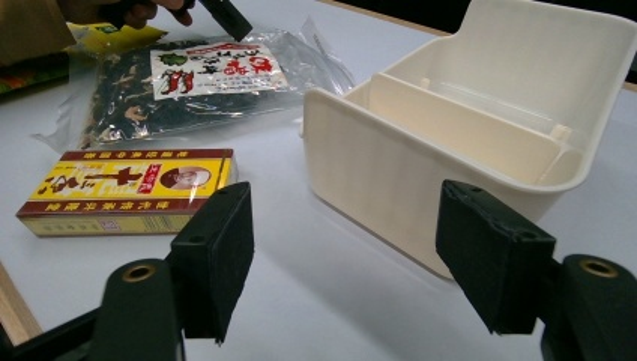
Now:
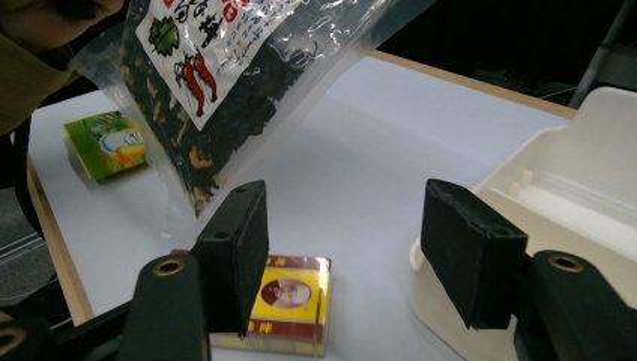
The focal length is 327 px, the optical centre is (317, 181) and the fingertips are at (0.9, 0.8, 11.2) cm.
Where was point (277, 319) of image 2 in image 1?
[174, 197]
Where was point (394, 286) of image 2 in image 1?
[297, 175]
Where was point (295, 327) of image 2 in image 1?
[192, 202]
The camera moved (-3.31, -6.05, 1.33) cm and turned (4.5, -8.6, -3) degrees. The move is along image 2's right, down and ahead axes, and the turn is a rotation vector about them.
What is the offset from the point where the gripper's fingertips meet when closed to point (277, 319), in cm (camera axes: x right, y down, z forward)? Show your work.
In image 1: (174, 197)
Lens distortion: small
Without the rotation = (174, 197) rotated by (-4.5, 8.6, 3) degrees = (227, 215)
Disparity in y = 215 - 319 = -104 px
Pixels from centre = 215 - 181 = 34 px
Depth = (focal length * move down - pixels from centre * move ahead) / disparity = (327 * (-6.05) - 34 * 1.33) / (-104) = (-1978.35 - 45.22) / (-104) = -2023.57 / (-104) = 19.5 cm
Right of the camera = (x - centre x) * depth / focal length = (277 - 317) * 19.5 / 327 = -2.4 cm
Down from the camera = (y - centre y) * depth / focal length = (319 - 181) * 19.5 / 327 = 8.2 cm
From the fingertips = (right, down, depth) - fingertips = (-2.4, 8.2, 19.5) - (0.9, 0.8, 11.2) = (-3.3, 7.4, 8.3) cm
Would the fingertips close on that exact spot? no
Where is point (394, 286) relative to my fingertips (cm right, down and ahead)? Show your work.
In image 1: (297, 175)
Lens distortion: small
Without the rotation = (297, 175) rotated by (-4.5, 8.6, 3) degrees = (346, 201)
Disparity in y = 201 - 286 = -85 px
Pixels from centre = 201 - 181 = 20 px
Depth = (focal length * move down - pixels from centre * move ahead) / disparity = (327 * (-6.05) - 20 * 1.33) / (-85) = (-1978.35 - 26.6) / (-85) = -2004.95 / (-85) = 23.6 cm
Right of the camera = (x - centre x) * depth / focal length = (394 - 317) * 23.6 / 327 = 5.6 cm
Down from the camera = (y - centre y) * depth / focal length = (286 - 181) * 23.6 / 327 = 7.6 cm
From the fingertips = (right, down, depth) - fingertips = (5.6, 7.6, 23.6) - (0.9, 0.8, 11.2) = (4.7, 6.8, 12.4) cm
Would the fingertips close on that exact spot? no
